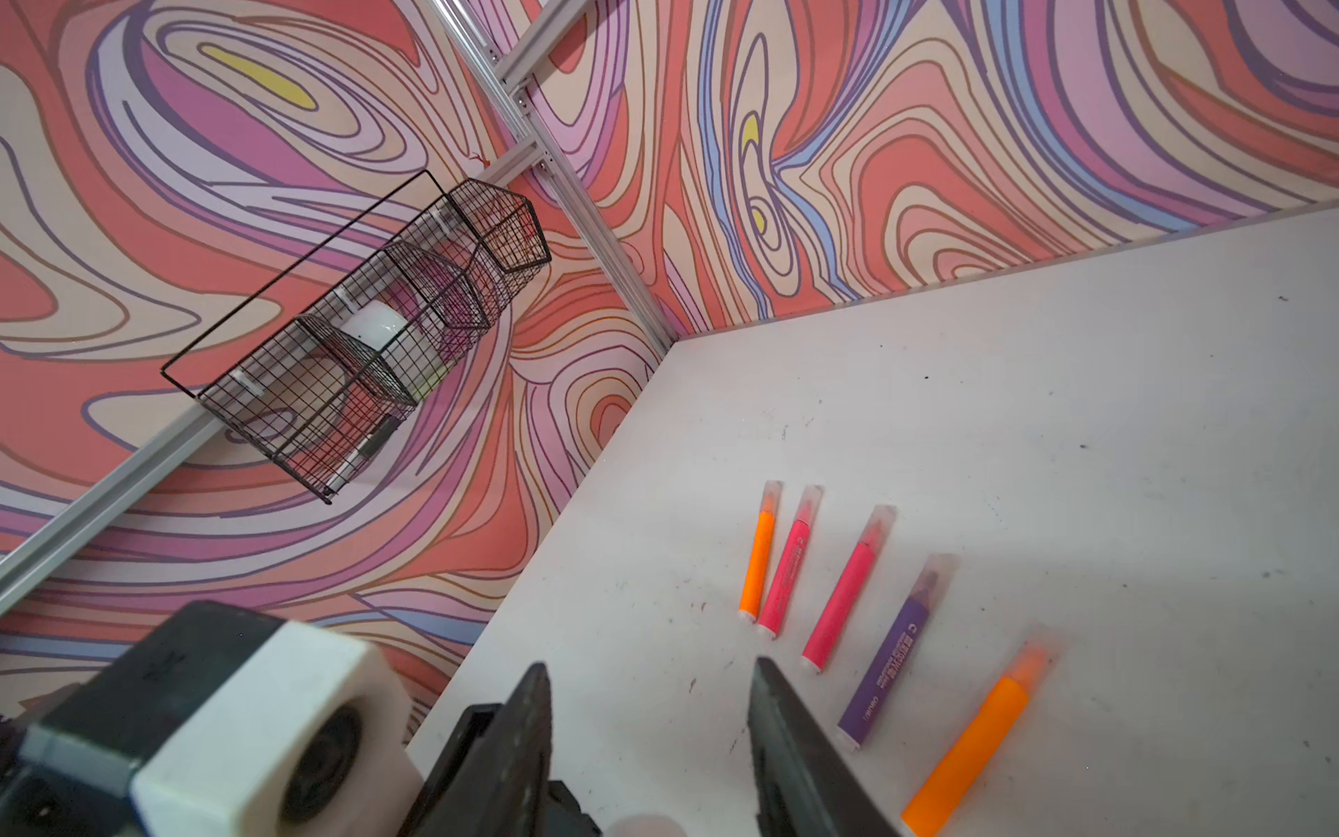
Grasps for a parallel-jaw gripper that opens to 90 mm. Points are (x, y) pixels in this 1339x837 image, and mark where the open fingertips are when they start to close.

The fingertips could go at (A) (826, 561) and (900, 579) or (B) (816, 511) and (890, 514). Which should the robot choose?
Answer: A

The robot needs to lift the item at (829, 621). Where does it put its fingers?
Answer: [[832, 578], [875, 595]]

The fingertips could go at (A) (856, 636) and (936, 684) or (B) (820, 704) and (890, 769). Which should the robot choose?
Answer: A

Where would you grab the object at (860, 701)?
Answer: [[871, 640], [922, 670]]

